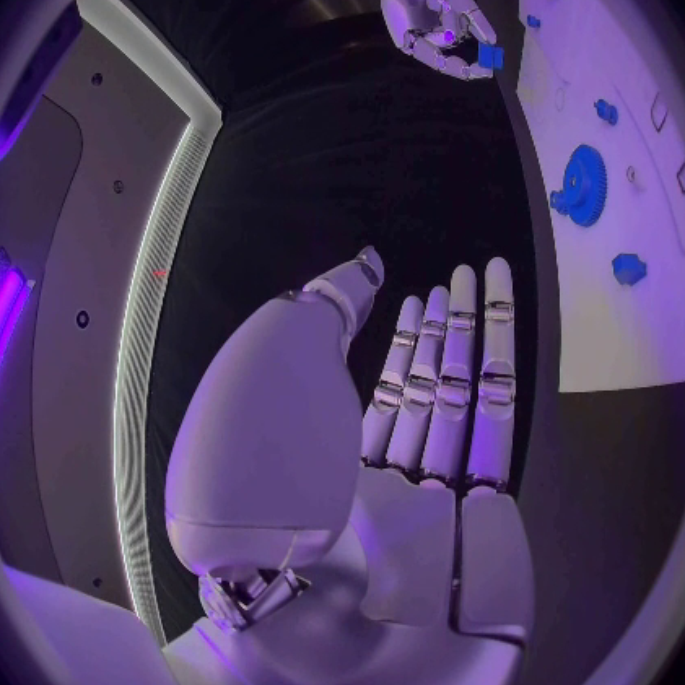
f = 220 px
Operator: Which one's nearer, the spot at (251, 104) or the spot at (295, 100)?
Robot: the spot at (295, 100)
Operator: Compute the depth of the spot at (202, 191) in camera coordinates. Measure in cm.
Robot: approx. 105.7 cm
Operator: Looking at this photo, is the spot at (388, 241) or the spot at (238, 109) farther from where the picture was taken?
Robot: the spot at (238, 109)
Operator: What's the depth of the spot at (412, 148) in this frame in cm?
Robot: approx. 65.4 cm
Operator: Please tell me the depth of the spot at (531, 285) as seen from the camera. Measure in cm.
Robot: approx. 45.3 cm
